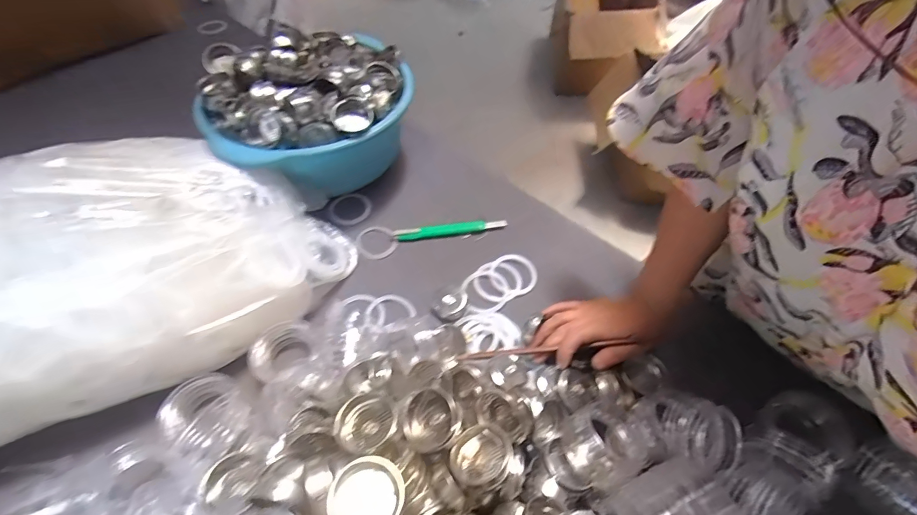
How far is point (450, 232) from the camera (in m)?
0.559
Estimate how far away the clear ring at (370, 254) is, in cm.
55.1
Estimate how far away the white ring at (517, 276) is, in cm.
52.0
